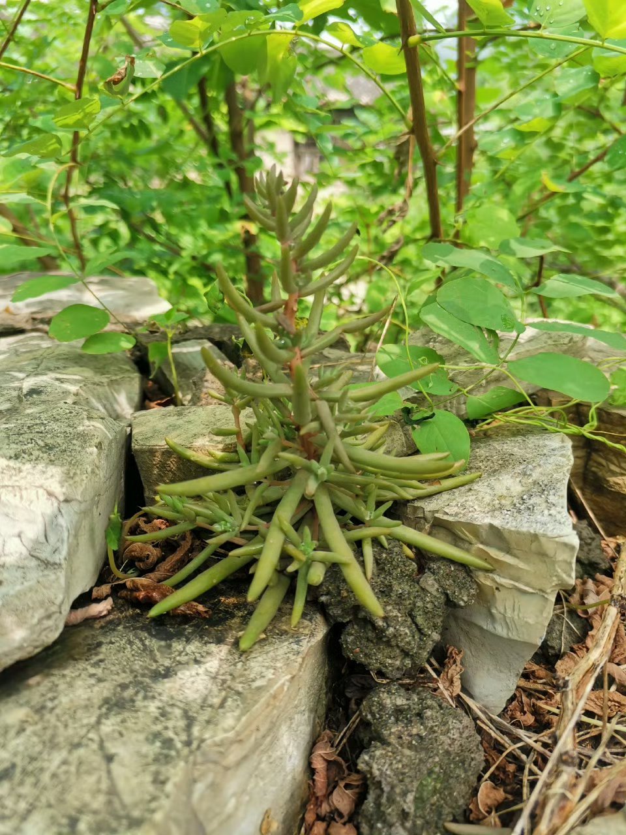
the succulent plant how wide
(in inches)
5.4 inches

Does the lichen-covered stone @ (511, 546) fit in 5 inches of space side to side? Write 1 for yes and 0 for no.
1

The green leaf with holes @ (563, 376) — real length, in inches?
2.0 inches

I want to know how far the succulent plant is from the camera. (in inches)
15.0 inches

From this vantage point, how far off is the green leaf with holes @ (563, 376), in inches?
16.0 inches

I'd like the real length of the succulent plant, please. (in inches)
7.6 inches

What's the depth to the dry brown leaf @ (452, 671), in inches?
15.7 inches

